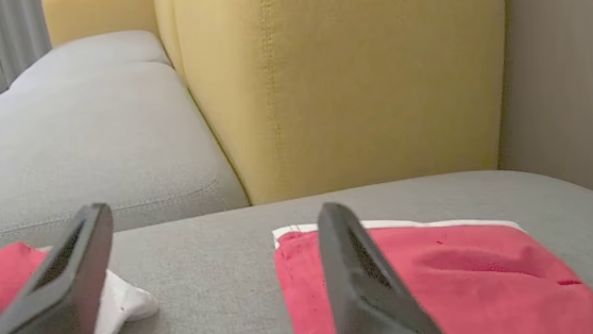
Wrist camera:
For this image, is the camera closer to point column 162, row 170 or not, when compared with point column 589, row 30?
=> No.
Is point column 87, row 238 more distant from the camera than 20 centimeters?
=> No.
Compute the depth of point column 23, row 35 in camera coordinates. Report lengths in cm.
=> 336.3 centimeters.
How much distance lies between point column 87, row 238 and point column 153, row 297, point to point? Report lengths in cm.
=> 27.9 centimeters.
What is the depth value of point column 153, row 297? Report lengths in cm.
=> 35.3 centimeters.
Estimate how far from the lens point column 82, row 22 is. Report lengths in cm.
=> 268.6 centimeters.
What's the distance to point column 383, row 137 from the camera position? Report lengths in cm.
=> 63.9 centimeters.
